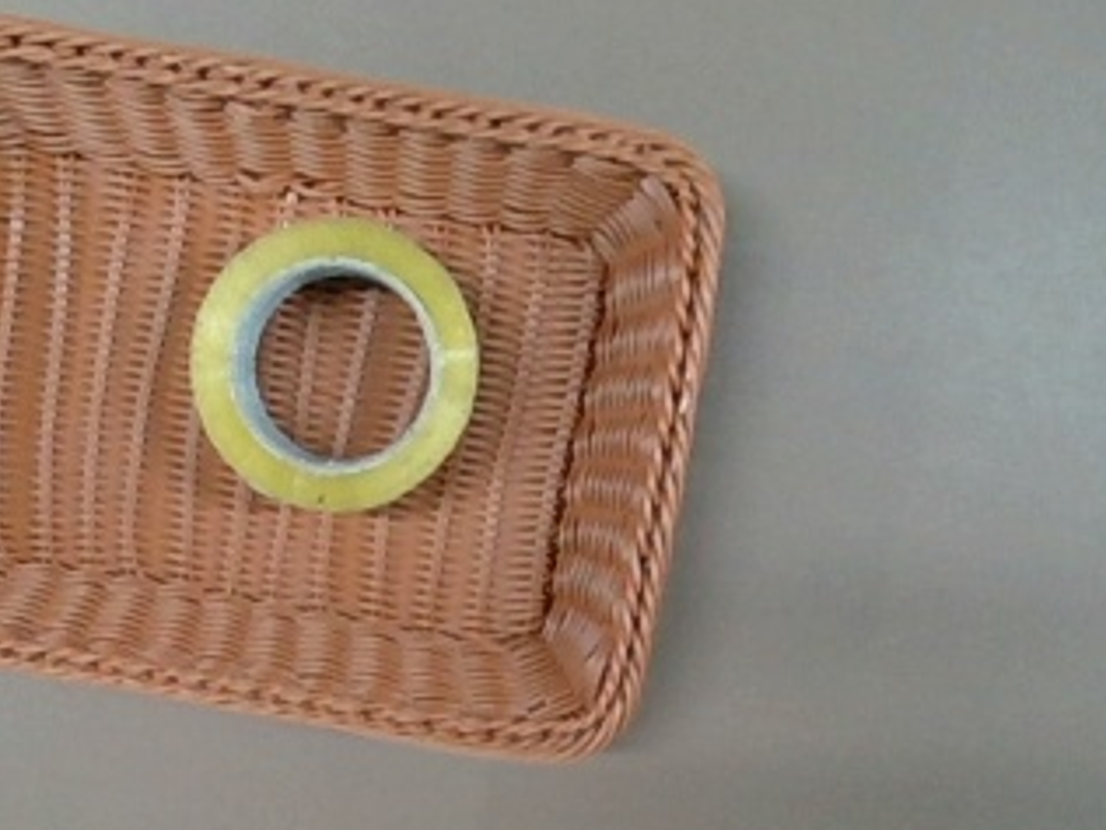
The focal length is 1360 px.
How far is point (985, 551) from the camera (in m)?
0.589
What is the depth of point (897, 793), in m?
0.606
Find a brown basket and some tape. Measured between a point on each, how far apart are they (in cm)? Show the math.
Brown basket: pixel (12, 495), depth ≈ 59.0 cm
Tape: pixel (323, 250), depth ≈ 52.0 cm
Difference across the image ≈ 16.5 cm
Depth difference = 59.0 - 52.0 = 7.0 cm
Straight-line distance = √(difference across the image² + depth difference²) = √(16.5² + 7.0²) = 17.9 cm
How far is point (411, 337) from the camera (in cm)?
57.5
